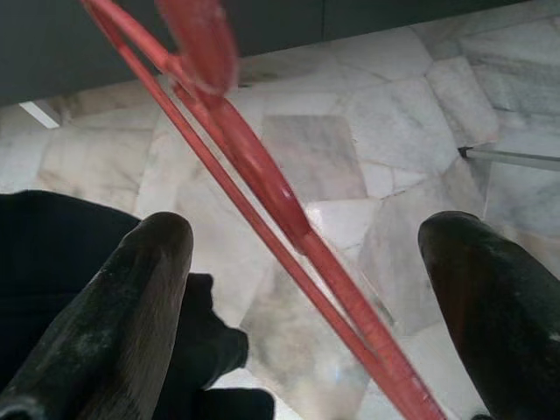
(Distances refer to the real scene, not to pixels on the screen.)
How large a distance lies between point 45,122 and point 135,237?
110.5 centimetres

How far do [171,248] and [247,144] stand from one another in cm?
3.0

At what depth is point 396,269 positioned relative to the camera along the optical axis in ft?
2.697

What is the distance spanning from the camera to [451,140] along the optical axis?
908 mm

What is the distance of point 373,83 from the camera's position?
3.190ft

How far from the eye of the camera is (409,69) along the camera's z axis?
0.977m

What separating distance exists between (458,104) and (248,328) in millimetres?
777

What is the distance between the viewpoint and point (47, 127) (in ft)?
3.215

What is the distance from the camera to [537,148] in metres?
0.885

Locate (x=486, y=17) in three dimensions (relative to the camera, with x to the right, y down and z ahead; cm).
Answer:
(57.3, -54.0, 100.4)

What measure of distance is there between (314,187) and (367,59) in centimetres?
41.0

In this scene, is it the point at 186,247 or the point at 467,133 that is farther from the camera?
the point at 467,133

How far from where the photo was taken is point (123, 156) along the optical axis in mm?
971

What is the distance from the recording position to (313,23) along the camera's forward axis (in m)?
0.740

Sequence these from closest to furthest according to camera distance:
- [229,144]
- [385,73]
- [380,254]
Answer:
1. [229,144]
2. [380,254]
3. [385,73]

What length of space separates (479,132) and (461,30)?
320 mm

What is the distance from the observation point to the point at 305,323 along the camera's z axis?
794 mm

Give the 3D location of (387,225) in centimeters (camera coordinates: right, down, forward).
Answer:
(24.8, 4.1, 85.6)

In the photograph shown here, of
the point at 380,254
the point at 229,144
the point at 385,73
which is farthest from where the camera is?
the point at 385,73

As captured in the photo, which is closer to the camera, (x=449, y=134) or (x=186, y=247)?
(x=186, y=247)

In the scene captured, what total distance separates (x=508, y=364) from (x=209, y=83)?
107 mm

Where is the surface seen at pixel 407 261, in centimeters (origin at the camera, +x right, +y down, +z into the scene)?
(28.6, 12.3, 82.7)

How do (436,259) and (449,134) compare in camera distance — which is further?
(449,134)
